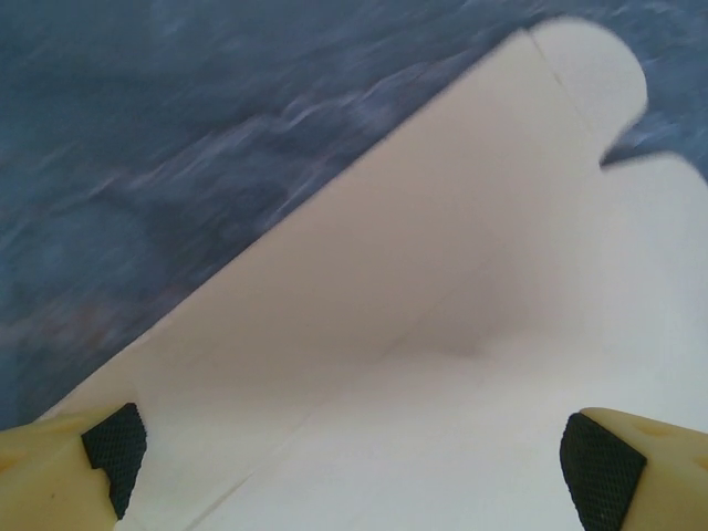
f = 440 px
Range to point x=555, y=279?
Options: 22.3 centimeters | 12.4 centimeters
12.4 centimeters
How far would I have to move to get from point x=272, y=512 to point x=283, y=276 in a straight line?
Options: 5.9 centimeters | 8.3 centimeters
5.9 centimeters
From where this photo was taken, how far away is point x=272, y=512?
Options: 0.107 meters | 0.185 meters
0.107 meters
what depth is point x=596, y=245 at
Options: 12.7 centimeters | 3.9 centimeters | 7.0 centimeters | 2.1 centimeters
12.7 centimeters
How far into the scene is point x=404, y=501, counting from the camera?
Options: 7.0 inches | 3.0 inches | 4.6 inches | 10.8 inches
4.6 inches
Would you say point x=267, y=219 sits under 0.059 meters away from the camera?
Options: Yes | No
No
